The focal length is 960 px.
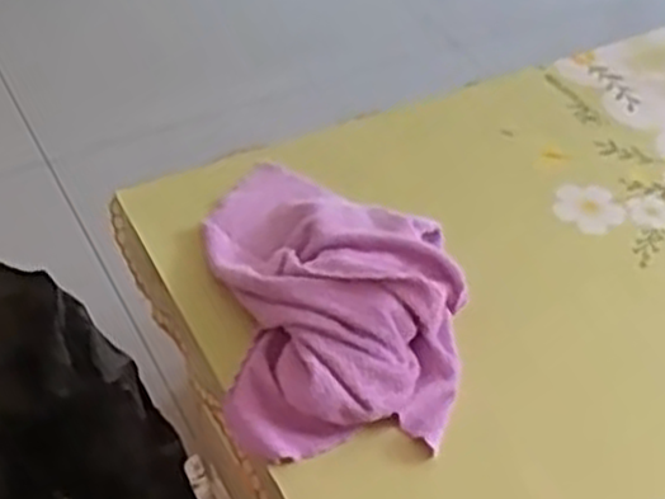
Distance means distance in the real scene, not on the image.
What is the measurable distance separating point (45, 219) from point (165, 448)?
50.0 centimetres

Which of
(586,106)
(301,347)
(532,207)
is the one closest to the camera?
(301,347)

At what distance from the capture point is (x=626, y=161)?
796mm

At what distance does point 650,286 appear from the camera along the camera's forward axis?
2.255 feet

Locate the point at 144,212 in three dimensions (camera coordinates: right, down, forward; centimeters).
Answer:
(-14.2, -2.7, 72.8)

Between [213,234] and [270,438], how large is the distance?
0.181 meters

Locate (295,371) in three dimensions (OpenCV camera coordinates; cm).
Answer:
(-2.3, 7.5, 58.6)

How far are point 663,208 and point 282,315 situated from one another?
1.098 ft

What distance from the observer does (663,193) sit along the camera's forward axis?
766 mm

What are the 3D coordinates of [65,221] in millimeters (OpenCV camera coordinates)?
(-393, -40, 1420)

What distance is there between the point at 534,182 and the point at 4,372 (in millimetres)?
607

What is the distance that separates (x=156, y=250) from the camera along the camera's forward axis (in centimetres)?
71.4

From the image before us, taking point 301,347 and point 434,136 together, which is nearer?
point 301,347

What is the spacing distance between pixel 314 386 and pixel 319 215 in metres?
0.156

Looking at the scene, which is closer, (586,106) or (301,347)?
(301,347)

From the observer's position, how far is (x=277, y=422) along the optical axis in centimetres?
57.2

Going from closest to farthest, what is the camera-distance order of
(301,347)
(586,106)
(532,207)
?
(301,347)
(532,207)
(586,106)

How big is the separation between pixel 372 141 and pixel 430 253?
17.8 cm

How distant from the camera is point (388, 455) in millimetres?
575

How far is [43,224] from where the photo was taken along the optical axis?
141.9 cm

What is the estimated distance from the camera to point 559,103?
84.9cm

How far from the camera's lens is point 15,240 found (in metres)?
1.398
